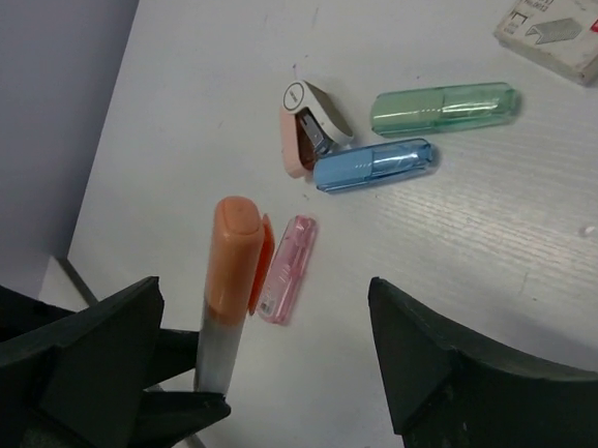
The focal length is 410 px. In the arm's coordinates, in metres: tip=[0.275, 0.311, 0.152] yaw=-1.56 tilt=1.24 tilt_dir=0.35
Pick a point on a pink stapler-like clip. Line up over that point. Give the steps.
Pink stapler-like clip: pixel (283, 277)
Going straight down, the gripper lands at: (264, 288)
Gap right in the image ≈ -0.101 m (measured parallel to the ground, though from here the point appears right of the landing spot)
Gap up in the image ≈ 0.024 m
Image right, in the arm's axes = (cos(yaw), sin(yaw)) = (cos(-1.56), sin(-1.56)) = (0.011, -1.000)
Image up, in the arm's axes = (-sin(yaw), cos(yaw)) = (1.000, 0.011)
Move = gap right × image right + gap up × image up = -0.101 × (0.011, -1.000) + 0.024 × (1.000, 0.011) = (0.023, 0.101) m
Goal = tip + move = (0.275, 0.311) + (0.023, 0.101) = (0.298, 0.412) m
Distance to move = √(0.023² + 0.101²) = 0.104 m
Lined up already (within 0.02 m)? 0.104 ≥ 0.02, so no
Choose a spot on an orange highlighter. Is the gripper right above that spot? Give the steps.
Orange highlighter: pixel (242, 236)
Going straight down, the gripper lands at: (264, 288)
Gap right in the image ≈ 0.021 m (measured parallel to the ground, though from here the point appears left of the landing spot)
Gap up in the image ≈ 0.011 m
Image right, in the arm's axes = (cos(yaw), sin(yaw)) = (cos(-1.56), sin(-1.56)) = (0.011, -1.000)
Image up, in the arm's axes = (-sin(yaw), cos(yaw)) = (1.000, 0.011)
Move = gap right × image right + gap up × image up = 0.021 × (0.011, -1.000) + 0.011 × (1.000, 0.011) = (0.011, -0.021) m
Goal = tip + move = (0.275, 0.311) + (0.011, -0.021) = (0.286, 0.290) m
Distance to move = √(0.011² + (-0.021)²) = 0.024 m
Lined up (within 0.02 m)? 0.024 ≥ 0.02, so no
